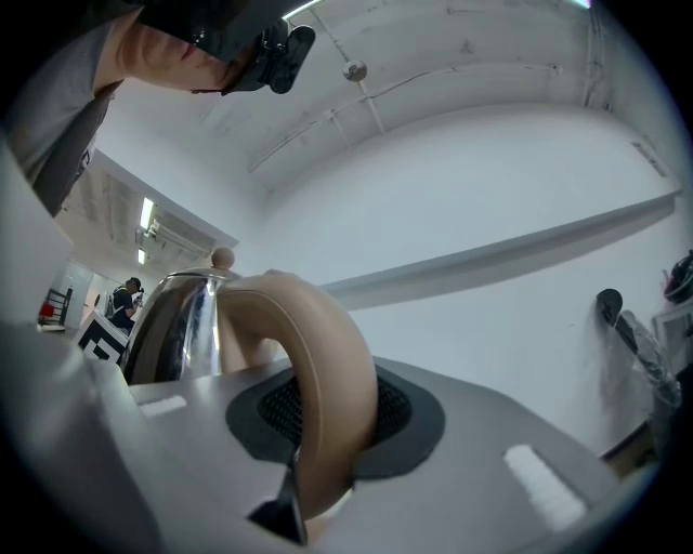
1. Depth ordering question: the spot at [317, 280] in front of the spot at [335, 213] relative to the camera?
Yes.
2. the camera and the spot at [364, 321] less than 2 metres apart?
Yes.
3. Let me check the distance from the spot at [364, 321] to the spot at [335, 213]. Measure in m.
0.82 metres.
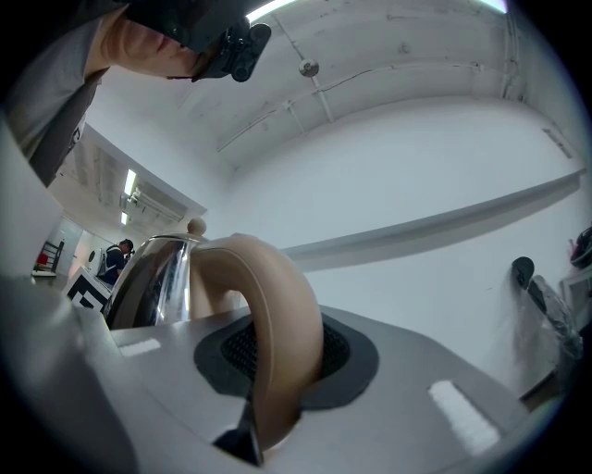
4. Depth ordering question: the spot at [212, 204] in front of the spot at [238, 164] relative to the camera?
Yes.
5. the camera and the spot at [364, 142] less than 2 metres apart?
Yes.
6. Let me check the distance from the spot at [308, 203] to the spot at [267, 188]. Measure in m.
0.57 metres.
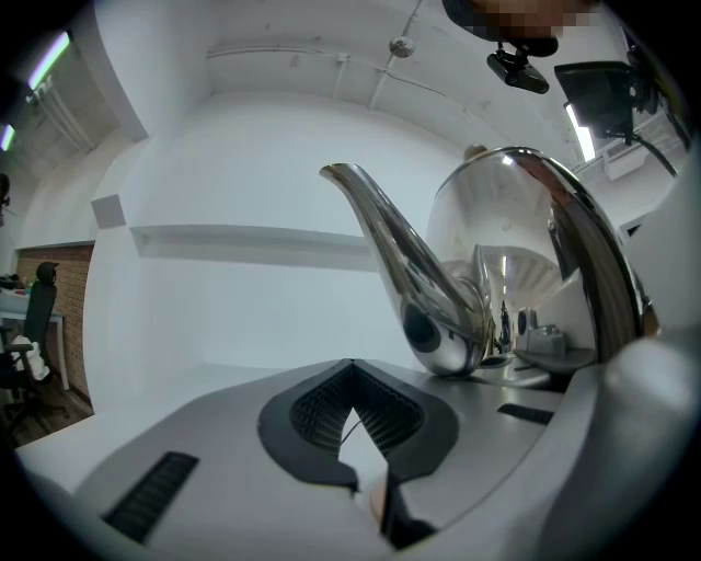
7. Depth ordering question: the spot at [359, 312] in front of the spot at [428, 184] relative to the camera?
Yes.
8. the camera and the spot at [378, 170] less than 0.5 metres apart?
No.
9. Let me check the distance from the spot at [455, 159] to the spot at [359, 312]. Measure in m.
1.93 metres.
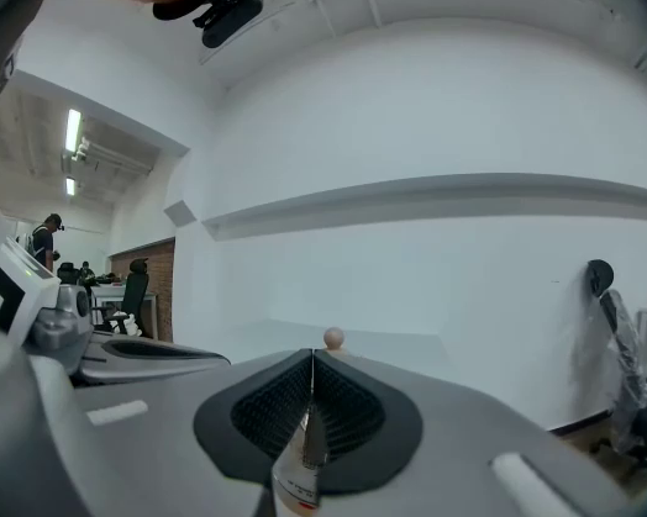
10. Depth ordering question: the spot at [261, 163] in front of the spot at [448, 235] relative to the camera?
No.
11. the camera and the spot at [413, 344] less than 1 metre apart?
Yes.
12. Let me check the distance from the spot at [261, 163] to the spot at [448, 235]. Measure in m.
1.17 metres.
